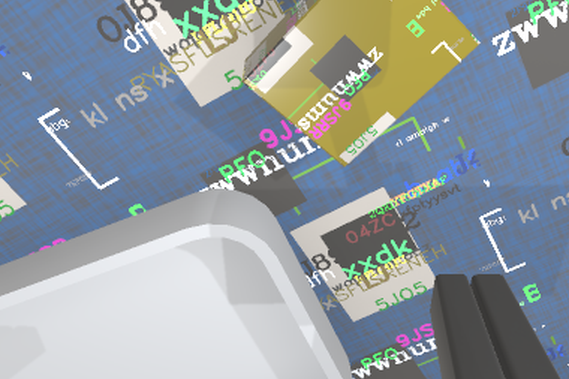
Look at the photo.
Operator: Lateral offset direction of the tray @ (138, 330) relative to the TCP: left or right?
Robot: Left
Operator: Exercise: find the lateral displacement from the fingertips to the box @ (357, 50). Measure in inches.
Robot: Left by 0.7 inches
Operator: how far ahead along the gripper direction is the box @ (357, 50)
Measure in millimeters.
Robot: Roughly 103 millimeters
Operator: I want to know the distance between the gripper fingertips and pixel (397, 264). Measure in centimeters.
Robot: Roughly 17.2 centimeters
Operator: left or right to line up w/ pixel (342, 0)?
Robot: Left
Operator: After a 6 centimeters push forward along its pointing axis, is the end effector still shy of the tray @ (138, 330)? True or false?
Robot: True
